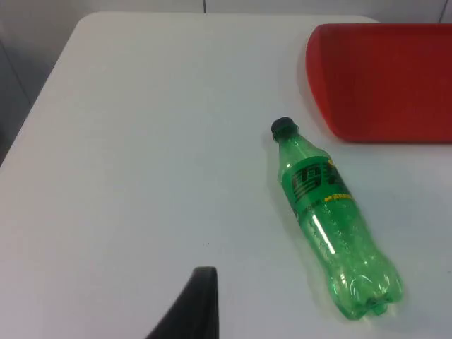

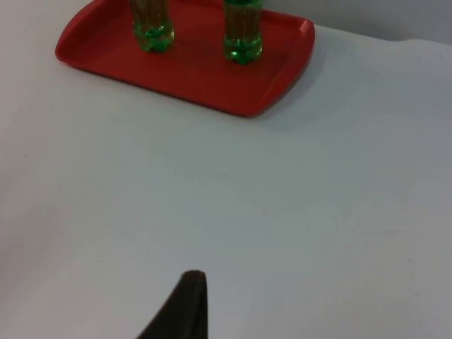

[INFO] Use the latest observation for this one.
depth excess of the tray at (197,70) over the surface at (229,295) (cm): 23
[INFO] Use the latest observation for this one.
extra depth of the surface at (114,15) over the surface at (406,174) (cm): 23
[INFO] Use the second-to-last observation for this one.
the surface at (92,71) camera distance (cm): 65
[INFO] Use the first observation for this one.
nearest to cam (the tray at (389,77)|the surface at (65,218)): surface at (65,218)
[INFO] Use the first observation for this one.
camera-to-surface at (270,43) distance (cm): 68
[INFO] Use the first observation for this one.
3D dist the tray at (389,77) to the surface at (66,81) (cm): 46
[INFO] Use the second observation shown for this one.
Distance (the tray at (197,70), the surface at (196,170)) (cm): 20
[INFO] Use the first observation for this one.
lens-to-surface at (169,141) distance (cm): 55
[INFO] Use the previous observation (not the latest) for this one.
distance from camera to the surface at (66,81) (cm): 63
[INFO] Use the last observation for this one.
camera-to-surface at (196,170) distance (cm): 52
